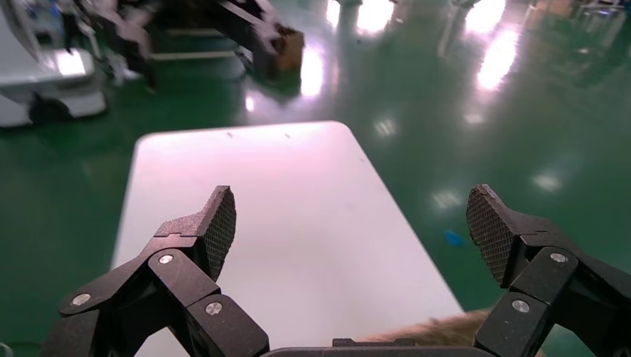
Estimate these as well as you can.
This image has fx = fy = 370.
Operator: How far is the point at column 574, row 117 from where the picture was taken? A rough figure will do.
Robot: 8 ft
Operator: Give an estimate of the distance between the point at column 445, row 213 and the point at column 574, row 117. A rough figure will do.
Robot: 5 ft
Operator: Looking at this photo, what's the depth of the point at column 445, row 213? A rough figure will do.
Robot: 5 ft
